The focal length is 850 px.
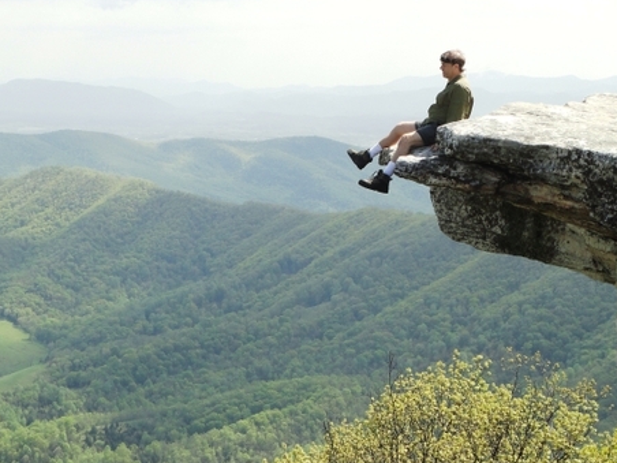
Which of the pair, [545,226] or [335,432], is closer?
[545,226]

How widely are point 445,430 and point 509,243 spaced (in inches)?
331

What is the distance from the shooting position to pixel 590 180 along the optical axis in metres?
12.2

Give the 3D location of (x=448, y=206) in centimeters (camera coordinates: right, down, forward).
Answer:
(250, -43, 1542)

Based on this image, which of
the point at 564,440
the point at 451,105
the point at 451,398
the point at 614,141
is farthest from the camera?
the point at 451,398

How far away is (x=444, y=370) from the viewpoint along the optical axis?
89.9ft

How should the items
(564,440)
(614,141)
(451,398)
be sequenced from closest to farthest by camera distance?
(614,141), (564,440), (451,398)

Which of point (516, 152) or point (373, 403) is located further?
point (373, 403)

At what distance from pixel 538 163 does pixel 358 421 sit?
16.2 metres

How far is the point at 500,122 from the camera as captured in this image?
13.9 metres

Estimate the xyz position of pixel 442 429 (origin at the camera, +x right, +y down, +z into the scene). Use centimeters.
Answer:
(354, 523, 2253)

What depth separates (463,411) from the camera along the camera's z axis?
22.3 meters

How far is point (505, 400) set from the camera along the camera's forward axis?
2397 cm

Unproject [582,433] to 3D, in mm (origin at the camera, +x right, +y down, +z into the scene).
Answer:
(6848, 5071, 21523)

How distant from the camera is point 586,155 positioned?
12192mm

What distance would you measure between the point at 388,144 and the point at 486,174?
3.58 metres

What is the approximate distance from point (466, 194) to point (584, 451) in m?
11.5

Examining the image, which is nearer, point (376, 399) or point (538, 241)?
point (538, 241)

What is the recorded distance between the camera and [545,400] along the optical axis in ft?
69.7

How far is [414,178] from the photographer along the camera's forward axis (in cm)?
1465

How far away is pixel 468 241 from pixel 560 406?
7875 millimetres

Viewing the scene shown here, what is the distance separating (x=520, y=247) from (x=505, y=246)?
0.27 metres

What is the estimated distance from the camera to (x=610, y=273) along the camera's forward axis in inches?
580
